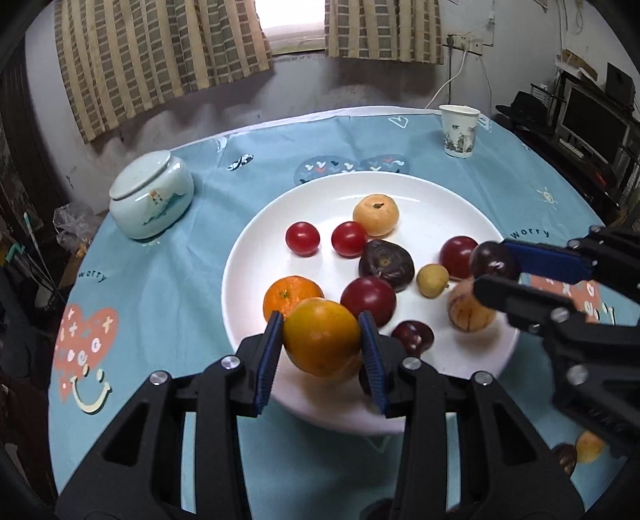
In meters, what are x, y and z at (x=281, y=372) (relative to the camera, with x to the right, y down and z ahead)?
(-0.026, 0.080, 0.152)

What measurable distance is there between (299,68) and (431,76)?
563mm

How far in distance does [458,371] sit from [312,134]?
0.42 m

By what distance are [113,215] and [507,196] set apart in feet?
1.82

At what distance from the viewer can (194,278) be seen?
0.737ft

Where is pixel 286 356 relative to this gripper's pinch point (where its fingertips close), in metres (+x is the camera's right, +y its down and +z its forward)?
(-0.025, 0.040, 0.037)

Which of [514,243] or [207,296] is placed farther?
[207,296]

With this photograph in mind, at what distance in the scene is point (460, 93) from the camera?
0.82 meters

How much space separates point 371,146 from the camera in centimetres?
36.8

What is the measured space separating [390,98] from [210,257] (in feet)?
3.27

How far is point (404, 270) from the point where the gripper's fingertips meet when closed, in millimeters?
90

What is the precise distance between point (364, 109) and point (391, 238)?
387 millimetres

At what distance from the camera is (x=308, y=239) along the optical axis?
0.716ft

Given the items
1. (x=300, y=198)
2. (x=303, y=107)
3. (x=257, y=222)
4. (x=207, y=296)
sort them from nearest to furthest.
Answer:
(x=207, y=296), (x=257, y=222), (x=300, y=198), (x=303, y=107)

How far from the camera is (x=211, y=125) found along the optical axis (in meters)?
0.83

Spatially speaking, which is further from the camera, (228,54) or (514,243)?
(228,54)

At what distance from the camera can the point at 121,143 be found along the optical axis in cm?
74.7

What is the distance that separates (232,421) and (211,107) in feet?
3.40

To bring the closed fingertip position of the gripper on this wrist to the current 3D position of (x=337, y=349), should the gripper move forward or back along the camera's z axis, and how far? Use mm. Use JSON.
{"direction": "back", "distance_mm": 30}

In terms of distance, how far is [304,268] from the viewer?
0.22 m

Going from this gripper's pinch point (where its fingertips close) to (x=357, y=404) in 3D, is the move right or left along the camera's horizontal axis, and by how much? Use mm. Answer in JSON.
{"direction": "right", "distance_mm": 24}

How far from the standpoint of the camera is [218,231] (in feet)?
0.88

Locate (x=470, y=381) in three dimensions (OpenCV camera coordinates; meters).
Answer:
(0.050, 0.043, 0.063)

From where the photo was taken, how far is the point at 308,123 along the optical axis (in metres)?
0.45

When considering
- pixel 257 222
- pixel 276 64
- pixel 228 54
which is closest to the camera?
pixel 257 222

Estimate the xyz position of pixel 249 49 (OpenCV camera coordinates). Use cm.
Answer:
(-23.6, -68.6, 58.7)

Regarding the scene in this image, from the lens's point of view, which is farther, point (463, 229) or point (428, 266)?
point (463, 229)
